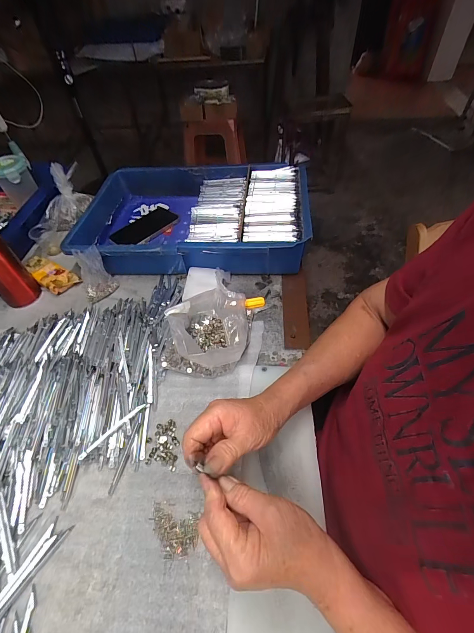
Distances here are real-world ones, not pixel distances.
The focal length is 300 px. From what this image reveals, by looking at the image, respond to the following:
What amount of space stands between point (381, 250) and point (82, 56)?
1638 millimetres

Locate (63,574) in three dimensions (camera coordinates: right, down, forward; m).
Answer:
(-0.171, 0.254, 0.297)

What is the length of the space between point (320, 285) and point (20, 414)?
1.15m

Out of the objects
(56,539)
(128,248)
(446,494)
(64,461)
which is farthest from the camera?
(128,248)

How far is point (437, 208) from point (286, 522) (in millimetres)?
1869

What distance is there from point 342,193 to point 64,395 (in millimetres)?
1724

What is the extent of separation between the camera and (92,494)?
340mm

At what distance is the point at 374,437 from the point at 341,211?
5.348ft

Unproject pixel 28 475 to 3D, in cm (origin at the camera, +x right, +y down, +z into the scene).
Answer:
(-23.7, 18.0, 34.1)

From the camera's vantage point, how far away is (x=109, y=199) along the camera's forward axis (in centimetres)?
63.7

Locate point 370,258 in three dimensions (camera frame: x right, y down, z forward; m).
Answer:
(0.632, -0.276, 1.422)

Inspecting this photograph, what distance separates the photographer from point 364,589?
0.21 meters

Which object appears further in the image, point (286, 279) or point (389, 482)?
point (286, 279)

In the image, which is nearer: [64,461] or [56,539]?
[56,539]

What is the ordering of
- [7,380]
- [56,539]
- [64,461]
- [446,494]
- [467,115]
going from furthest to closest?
[467,115] → [7,380] → [64,461] → [56,539] → [446,494]

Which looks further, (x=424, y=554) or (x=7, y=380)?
(x=7, y=380)

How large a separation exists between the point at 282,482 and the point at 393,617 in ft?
0.45

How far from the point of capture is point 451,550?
185mm

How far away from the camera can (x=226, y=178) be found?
0.65 meters

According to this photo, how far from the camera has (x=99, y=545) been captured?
0.31 meters

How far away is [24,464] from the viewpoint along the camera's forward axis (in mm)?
342

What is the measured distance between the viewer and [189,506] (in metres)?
0.33

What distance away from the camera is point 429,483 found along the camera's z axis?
208 millimetres
